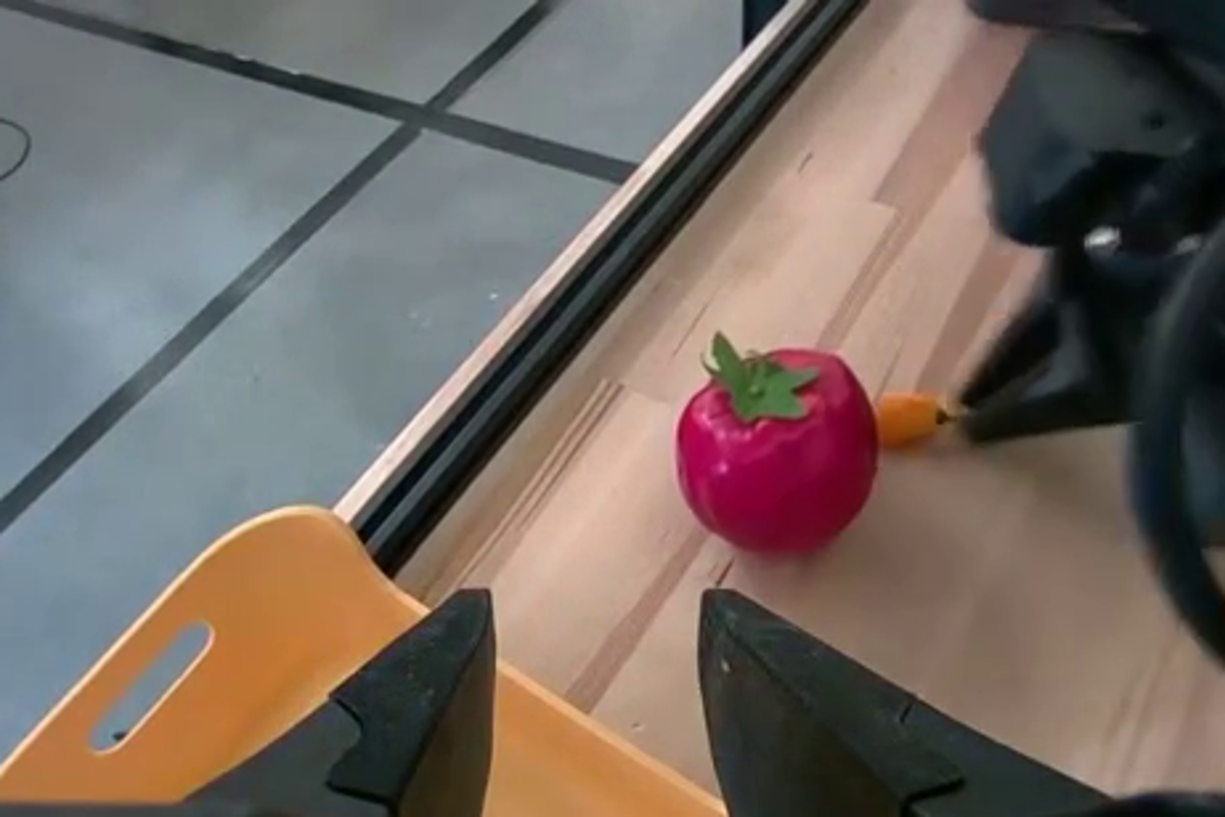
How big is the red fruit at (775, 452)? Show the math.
Physical span: about 6.5 cm
Edges: (760, 551), (792, 352)
Apparent span = sqrt((792 - 760)^2 + (551 - 352)^2) = 202 px
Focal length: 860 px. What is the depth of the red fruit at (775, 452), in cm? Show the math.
Depth = focal length * physical span / apparent span = 860 * 6.5 / 202 = 27.7 cm
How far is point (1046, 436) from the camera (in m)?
0.309
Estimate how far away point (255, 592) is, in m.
0.271
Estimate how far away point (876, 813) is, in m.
0.063
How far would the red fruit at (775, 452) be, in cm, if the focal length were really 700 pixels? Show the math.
Depth = focal length * physical span / apparent span = 700 * 6.5 / 202 = 22.5 cm
